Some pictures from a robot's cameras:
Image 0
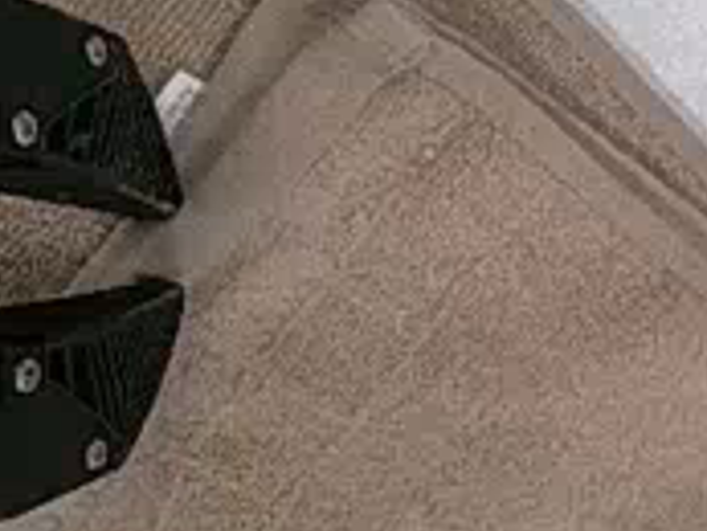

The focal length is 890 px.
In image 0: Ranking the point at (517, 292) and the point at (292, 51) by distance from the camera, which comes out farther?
the point at (517, 292)
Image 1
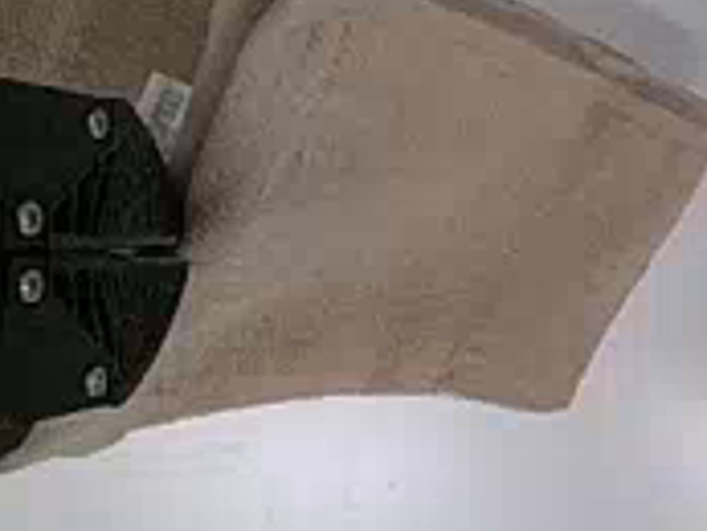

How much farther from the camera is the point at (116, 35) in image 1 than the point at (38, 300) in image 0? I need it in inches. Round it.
3 inches
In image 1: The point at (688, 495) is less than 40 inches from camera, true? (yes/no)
yes
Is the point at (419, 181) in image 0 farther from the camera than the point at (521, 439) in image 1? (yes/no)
no
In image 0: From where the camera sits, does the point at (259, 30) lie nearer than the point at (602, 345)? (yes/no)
yes
